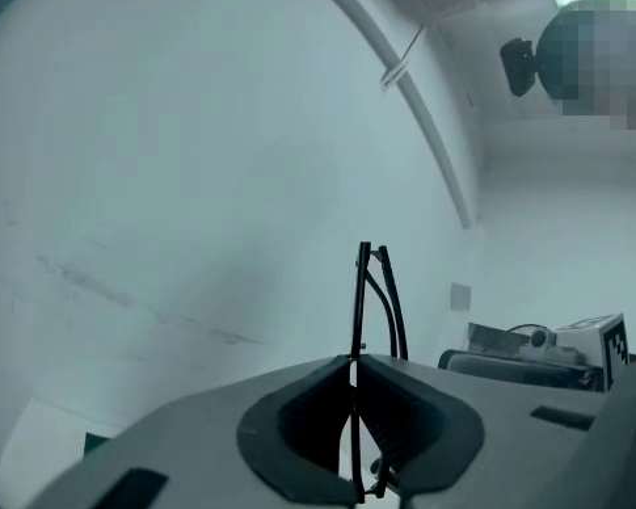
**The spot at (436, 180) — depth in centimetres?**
93.4 centimeters.

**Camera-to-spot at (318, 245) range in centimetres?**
52.2 centimeters.

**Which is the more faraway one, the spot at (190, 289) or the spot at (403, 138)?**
The spot at (403, 138).

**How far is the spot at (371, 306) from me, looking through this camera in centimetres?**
67.2 centimeters.

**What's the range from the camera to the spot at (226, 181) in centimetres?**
37.9 centimeters.

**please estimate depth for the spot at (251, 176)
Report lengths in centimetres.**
40.7 centimeters.

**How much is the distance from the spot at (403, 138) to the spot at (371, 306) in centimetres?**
70.5 centimeters.

